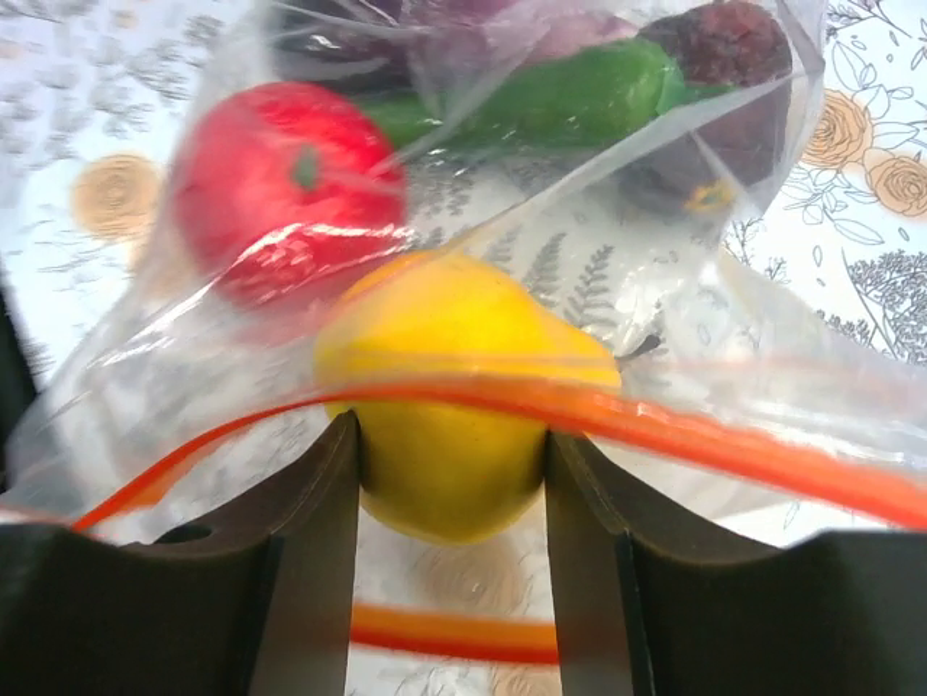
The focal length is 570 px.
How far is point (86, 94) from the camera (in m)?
0.25
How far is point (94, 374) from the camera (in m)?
0.21
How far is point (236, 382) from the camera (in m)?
0.20
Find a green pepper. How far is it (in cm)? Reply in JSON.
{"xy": [590, 97], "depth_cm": 19.3}
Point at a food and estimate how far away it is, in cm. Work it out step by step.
Pixel: (281, 202)
Endpoints: (225, 100), (341, 280)
Span in the image = sqrt((341 - 225)^2 + (280 - 100)^2) = 214 px
Physical span: about 6.7 cm
Distance from the camera = focal length * physical span / span in the image = 570 * 6.7 / 214 = 17.8 cm
